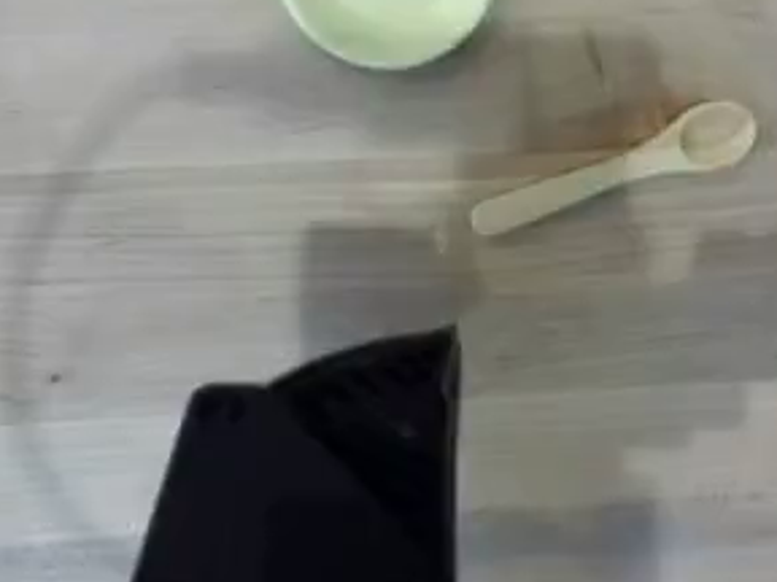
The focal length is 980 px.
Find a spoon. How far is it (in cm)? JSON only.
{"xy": [702, 144], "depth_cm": 36.7}
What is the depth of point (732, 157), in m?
0.367
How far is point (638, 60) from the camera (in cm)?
36.5
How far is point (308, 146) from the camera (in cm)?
36.1
